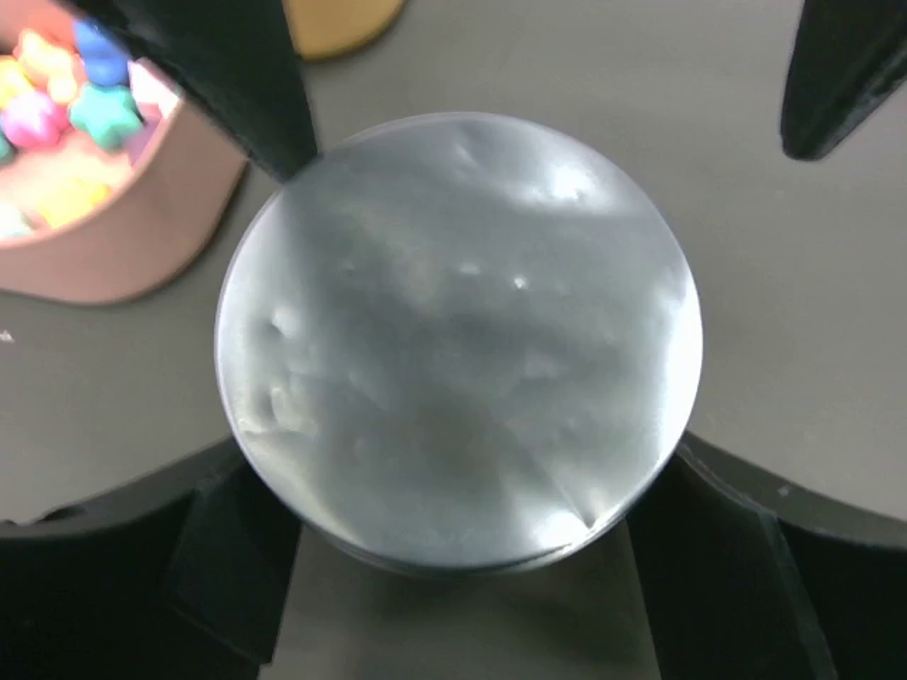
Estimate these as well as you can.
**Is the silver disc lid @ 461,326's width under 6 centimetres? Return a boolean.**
false

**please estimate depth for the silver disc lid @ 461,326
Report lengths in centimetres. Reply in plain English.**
It's about 9.0 centimetres away.

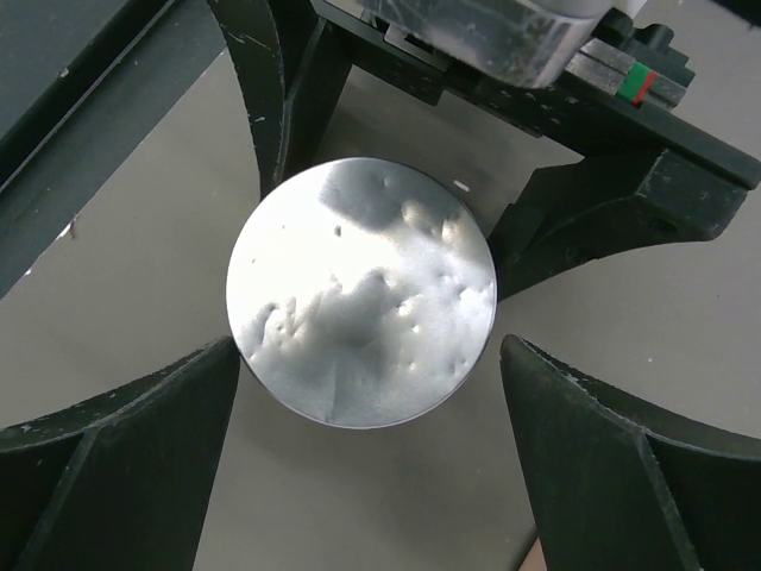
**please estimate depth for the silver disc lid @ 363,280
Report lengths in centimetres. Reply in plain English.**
It's about 13.9 centimetres away.

